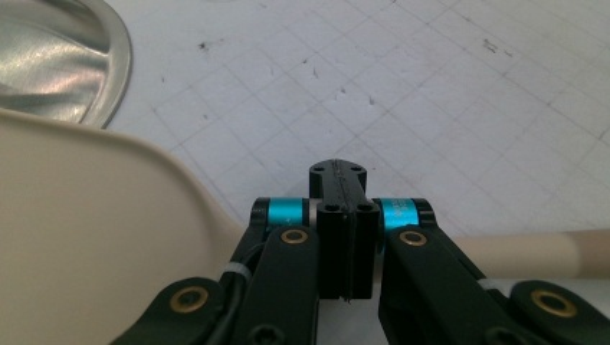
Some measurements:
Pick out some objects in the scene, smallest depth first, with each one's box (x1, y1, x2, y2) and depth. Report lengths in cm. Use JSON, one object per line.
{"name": "beige pan", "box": [0, 111, 610, 344], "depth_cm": 11.7}
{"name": "silver metal bowl", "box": [0, 0, 131, 128], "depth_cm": 14.4}

